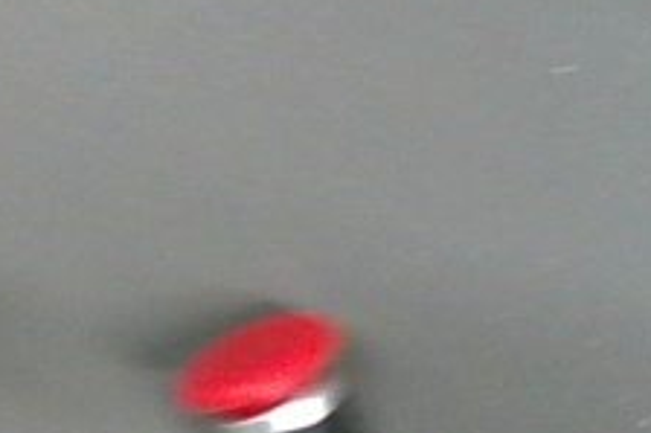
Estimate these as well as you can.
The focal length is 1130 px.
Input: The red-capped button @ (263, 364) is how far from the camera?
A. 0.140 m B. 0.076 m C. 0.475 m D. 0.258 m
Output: D.
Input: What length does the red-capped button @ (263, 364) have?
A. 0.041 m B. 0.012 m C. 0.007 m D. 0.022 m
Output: A.
